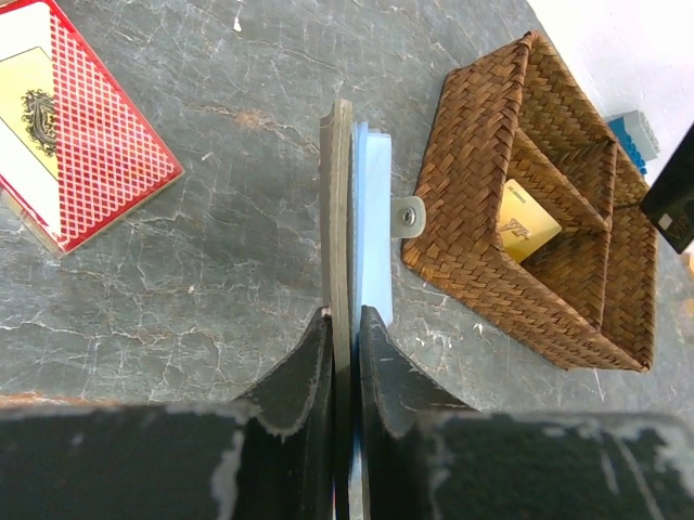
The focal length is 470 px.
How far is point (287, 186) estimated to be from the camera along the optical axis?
284 millimetres

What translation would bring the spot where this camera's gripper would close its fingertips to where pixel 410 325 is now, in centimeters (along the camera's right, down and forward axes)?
(4.5, 2.8, 18.7)

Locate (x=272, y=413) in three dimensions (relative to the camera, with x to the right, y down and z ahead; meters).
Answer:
(-0.012, 0.024, 0.074)

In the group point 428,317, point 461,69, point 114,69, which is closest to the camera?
point 114,69

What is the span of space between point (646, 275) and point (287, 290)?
37.1 cm

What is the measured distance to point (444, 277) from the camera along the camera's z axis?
33.5cm

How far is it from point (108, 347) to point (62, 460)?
0.661 ft

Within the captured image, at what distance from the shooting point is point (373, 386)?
0.087m

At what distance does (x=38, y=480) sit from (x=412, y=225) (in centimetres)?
20.7

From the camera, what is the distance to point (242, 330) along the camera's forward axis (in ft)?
0.835

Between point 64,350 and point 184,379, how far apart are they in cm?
5.5

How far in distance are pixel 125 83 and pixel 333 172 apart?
16.8 cm

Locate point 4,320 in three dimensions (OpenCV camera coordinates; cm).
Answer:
(-13.8, 2.4, 19.0)

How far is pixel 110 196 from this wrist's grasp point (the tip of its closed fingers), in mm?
125

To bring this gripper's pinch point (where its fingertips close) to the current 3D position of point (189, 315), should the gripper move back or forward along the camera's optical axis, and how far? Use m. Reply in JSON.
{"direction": "forward", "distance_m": 0.088}

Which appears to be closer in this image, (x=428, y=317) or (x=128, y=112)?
(x=128, y=112)

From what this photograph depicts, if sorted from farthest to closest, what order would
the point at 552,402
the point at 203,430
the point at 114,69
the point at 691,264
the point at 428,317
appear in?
the point at 691,264
the point at 552,402
the point at 428,317
the point at 114,69
the point at 203,430

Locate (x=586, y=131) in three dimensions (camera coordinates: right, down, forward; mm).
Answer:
(218, -117, 421)

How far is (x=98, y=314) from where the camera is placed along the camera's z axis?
21.2 centimetres

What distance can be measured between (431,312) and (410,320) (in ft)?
0.076

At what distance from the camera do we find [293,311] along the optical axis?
27.6 cm

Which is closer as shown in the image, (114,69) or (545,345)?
(114,69)

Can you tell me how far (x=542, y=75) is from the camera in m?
0.379

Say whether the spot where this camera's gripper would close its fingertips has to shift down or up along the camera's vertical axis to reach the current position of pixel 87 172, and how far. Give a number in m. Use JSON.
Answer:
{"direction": "up", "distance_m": 0.056}

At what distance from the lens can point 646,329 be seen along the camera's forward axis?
42.7 cm

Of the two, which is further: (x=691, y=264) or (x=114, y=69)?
(x=691, y=264)

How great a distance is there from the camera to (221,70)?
0.868 feet
